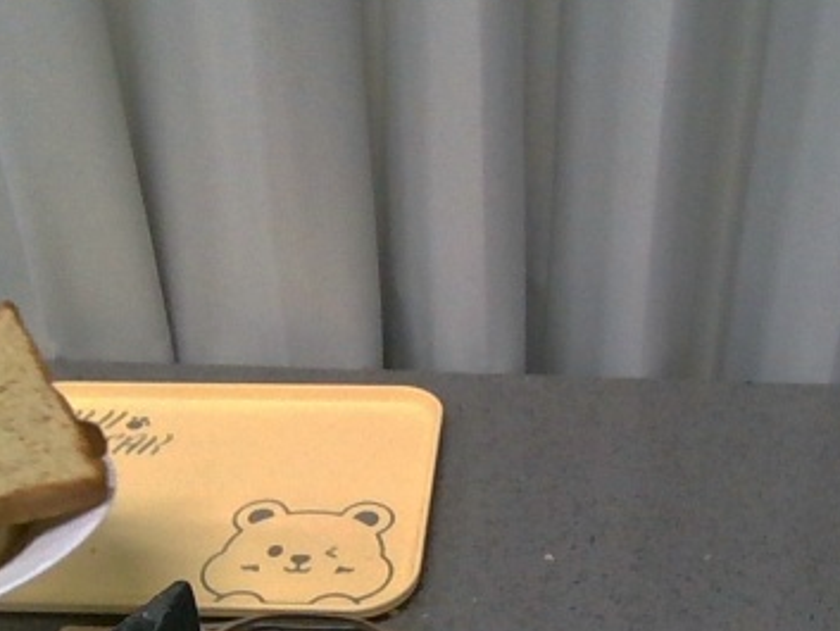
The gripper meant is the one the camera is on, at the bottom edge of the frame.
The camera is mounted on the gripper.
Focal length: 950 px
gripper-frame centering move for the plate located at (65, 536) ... left by 0.167 m / down by 0.152 m
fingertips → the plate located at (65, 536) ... 0.303 m
